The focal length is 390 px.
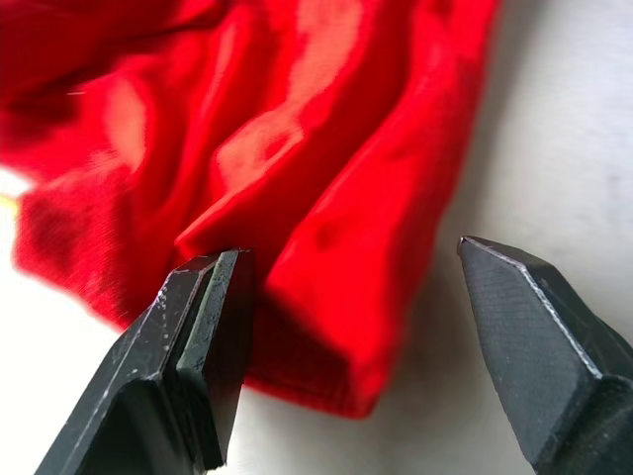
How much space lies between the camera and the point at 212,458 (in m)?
0.06

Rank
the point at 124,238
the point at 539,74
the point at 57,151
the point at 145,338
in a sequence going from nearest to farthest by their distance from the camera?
the point at 145,338
the point at 124,238
the point at 57,151
the point at 539,74

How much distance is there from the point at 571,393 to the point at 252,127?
94 millimetres

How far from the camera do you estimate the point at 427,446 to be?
0.09 meters

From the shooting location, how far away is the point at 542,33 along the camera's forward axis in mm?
166

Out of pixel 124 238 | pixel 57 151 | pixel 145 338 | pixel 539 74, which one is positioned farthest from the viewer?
pixel 539 74

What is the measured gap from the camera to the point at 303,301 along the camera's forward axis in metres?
0.09

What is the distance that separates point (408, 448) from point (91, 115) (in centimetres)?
13.5

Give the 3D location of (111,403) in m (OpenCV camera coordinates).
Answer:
(-0.028, 0.023, 0.053)

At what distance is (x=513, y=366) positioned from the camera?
0.07 metres

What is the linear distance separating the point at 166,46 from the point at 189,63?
14mm

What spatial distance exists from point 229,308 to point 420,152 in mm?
64

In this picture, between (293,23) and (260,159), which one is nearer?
(260,159)

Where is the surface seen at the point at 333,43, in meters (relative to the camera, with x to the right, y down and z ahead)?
(0.005, -0.058, 0.118)

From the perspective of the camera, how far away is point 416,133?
0.343 feet

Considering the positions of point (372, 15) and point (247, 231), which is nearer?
point (247, 231)

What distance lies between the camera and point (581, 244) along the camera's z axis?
11.4 centimetres

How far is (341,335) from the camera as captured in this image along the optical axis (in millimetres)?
84

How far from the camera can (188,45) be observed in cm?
14.2

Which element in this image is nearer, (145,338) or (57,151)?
(145,338)

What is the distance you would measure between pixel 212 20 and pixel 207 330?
13.2 centimetres

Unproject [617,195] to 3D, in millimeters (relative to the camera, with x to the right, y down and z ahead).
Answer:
(96, -13, 123)

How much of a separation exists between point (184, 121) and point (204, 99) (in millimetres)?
10
